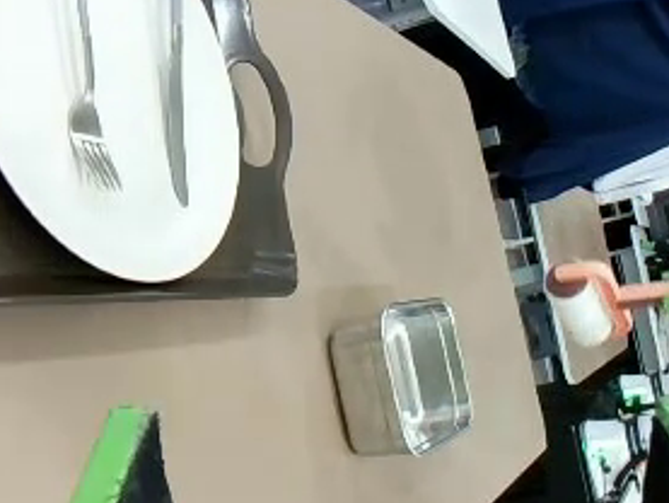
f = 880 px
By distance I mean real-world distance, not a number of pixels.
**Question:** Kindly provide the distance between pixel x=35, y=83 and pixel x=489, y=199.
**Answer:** 926 millimetres

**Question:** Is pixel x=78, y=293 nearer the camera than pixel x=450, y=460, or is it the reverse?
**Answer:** pixel x=78, y=293

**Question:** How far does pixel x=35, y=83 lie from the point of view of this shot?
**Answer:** 440 millimetres

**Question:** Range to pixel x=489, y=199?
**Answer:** 1281 millimetres

